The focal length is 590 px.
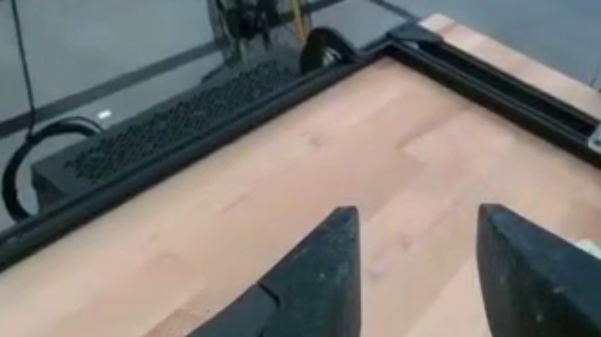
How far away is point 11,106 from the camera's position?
2.009m

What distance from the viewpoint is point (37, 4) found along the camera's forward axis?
2.496 metres

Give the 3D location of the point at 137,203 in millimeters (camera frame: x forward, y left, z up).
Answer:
(530, 139, -29)

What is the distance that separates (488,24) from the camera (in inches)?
119.51

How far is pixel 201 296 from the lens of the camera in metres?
0.467

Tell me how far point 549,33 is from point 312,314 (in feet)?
11.049

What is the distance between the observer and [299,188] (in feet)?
1.869

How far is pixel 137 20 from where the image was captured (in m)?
2.516

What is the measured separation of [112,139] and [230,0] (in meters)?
1.400

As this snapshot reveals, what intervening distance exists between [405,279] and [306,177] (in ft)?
0.472

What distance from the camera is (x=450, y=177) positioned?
610mm

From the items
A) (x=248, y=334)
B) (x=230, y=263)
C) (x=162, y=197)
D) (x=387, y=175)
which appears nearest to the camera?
(x=248, y=334)

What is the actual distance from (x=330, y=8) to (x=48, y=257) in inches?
102.54

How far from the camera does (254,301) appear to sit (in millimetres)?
72

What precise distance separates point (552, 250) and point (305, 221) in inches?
18.02

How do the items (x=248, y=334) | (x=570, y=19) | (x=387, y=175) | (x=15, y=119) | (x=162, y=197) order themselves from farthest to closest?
1. (x=570, y=19)
2. (x=15, y=119)
3. (x=387, y=175)
4. (x=162, y=197)
5. (x=248, y=334)

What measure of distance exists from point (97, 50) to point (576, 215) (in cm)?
207.9

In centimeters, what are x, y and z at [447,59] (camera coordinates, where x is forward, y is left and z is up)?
(77.5, -19.8, 14.8)

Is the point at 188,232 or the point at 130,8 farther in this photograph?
the point at 130,8

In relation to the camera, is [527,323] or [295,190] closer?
[527,323]

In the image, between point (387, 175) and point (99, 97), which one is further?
point (99, 97)

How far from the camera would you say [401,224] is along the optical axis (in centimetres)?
54.8

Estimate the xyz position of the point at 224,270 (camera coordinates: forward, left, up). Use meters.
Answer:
(0.487, 0.059, -0.080)
